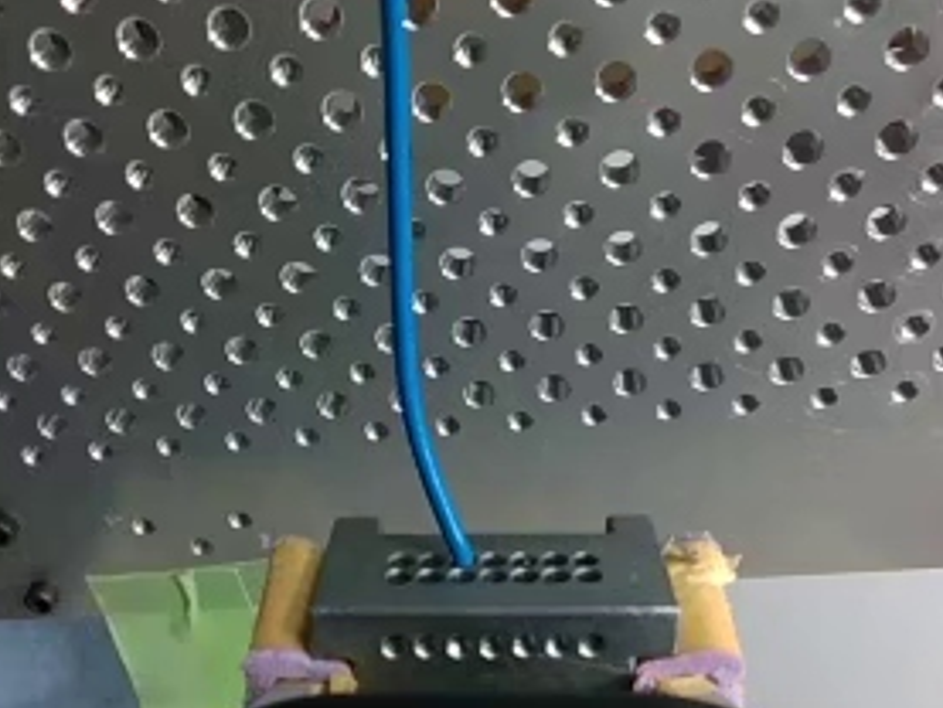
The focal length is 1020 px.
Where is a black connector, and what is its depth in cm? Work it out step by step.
Position in the image: (481, 607)
Edge pixels: (314, 604), (672, 604)
Size in the image = 672 − 314 = 358 px
Physical size ≈ 3.6 cm
Depth = focal length × physical size / size in the image = 1020 × 3.6 / 358 = 10.3 cm
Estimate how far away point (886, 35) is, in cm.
21.1
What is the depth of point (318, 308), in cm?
25.7
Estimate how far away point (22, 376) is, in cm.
27.5
